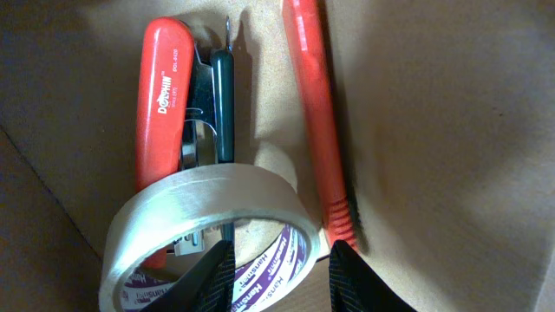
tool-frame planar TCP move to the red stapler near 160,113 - Left: 4.0 cm, then up: 4.3 cm
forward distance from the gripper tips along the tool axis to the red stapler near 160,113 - 2.2 cm
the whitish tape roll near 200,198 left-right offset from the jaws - Left: 2.4 cm
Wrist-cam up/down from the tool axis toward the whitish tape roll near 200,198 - Up
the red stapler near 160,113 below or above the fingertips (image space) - Above
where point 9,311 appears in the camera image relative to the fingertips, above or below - Below
